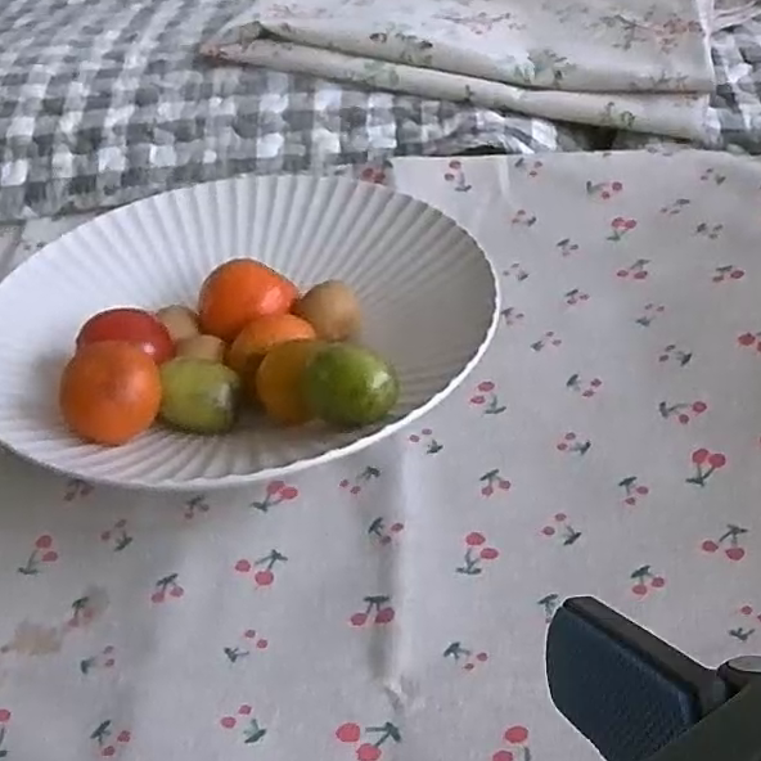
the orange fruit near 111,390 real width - 3.7 cm
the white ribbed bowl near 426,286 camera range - 38.9 cm
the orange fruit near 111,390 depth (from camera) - 33.3 cm
